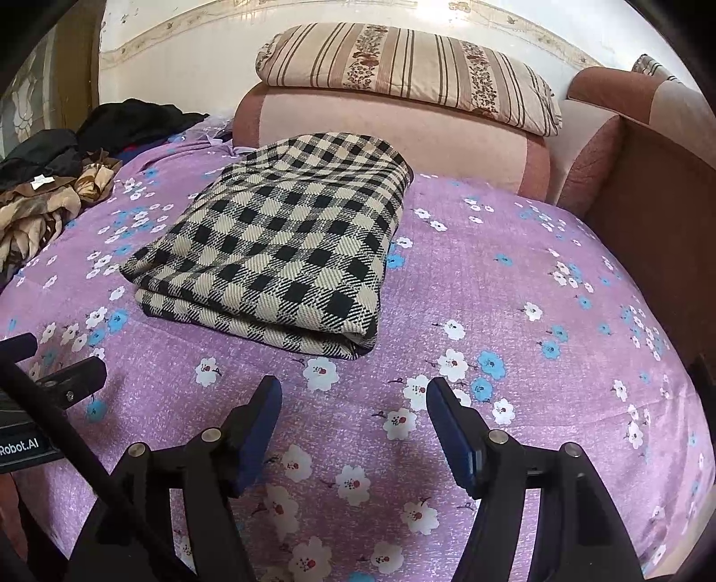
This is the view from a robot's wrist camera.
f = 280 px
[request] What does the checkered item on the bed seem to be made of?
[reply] Woven fabric
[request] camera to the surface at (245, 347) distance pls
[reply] 17.6 centimeters
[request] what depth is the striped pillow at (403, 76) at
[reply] 41.9 centimeters
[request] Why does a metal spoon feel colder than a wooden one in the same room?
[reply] Metal conducts heat away from your hand faster than wood does.
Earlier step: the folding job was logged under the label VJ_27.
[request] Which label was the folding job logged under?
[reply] VJ_27
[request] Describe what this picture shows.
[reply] A folded black and beige checkered cloth lies on a purple flowered bed sheet, with a striped pillow behind it, dark clothes piled on the left and black gripper jaws in front.
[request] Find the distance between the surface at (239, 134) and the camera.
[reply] 53.6 centimeters
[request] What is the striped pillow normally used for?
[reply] It is normally used to support someone's head or back while they rest.
